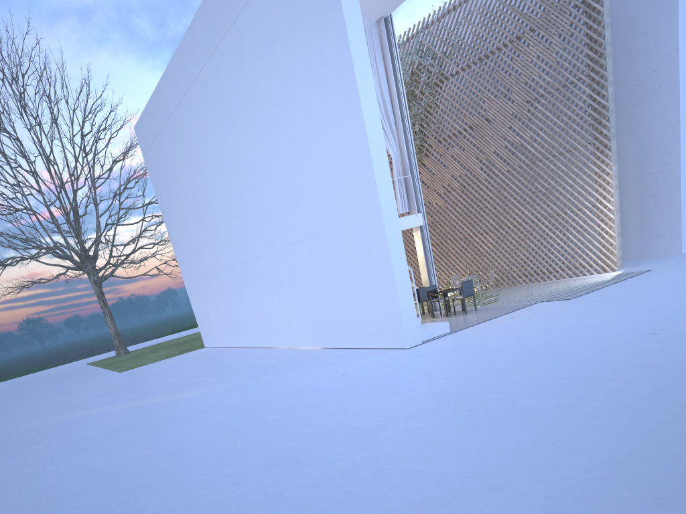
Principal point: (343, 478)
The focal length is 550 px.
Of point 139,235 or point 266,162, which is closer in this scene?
point 266,162

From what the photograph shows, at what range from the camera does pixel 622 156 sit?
809 cm

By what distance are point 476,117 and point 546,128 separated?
1265 millimetres

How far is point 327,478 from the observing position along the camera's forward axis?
293 cm

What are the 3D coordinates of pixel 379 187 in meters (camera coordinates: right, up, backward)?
(0.36, 2.87, -5.42)

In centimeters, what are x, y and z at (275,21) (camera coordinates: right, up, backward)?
(-70, 479, -576)

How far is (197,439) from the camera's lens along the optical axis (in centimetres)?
444

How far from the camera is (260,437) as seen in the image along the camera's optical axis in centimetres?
404

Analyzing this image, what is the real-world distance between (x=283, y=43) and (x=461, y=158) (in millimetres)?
4106

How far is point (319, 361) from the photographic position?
21.8ft

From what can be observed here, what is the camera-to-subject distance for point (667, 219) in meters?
7.89

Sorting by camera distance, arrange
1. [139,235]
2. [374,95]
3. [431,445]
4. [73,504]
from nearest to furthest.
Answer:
[431,445] → [73,504] → [374,95] → [139,235]

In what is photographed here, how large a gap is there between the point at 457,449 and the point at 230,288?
8013 mm

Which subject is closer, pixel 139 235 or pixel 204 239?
pixel 204 239

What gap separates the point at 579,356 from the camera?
4007mm

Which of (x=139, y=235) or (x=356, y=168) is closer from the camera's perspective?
(x=356, y=168)

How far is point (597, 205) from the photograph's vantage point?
7622mm

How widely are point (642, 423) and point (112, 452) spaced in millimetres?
4023

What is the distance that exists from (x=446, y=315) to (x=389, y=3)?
3745 mm

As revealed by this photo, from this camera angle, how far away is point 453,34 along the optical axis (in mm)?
8232

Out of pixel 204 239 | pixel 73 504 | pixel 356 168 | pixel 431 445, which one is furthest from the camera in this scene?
pixel 204 239

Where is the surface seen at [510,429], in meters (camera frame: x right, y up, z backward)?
(0.90, 0.26, -2.95)

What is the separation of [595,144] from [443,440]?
674 cm
